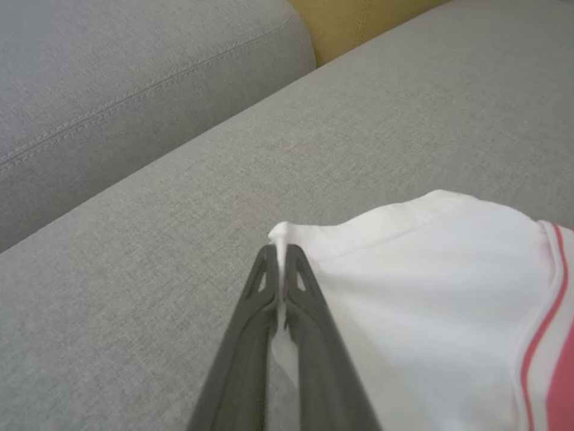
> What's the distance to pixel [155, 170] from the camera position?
198 mm
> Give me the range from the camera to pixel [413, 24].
332 mm
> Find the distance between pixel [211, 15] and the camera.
342 mm
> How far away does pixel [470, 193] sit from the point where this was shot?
169 mm
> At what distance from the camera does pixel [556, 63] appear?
266 mm
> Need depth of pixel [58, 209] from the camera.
262 mm
